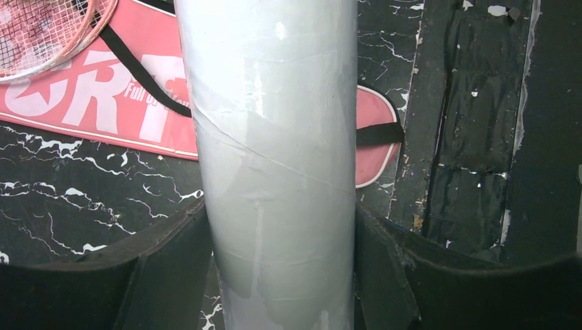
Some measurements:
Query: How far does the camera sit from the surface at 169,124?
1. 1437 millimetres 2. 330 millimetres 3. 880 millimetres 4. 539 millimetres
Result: 2
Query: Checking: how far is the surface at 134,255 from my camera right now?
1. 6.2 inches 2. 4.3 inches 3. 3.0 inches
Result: 3
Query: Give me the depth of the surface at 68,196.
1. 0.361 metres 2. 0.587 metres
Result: 1
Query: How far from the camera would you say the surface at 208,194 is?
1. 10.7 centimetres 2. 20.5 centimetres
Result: 1
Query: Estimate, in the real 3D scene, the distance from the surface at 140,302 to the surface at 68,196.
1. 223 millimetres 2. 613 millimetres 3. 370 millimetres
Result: 3
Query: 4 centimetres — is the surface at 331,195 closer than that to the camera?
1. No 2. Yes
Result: 1
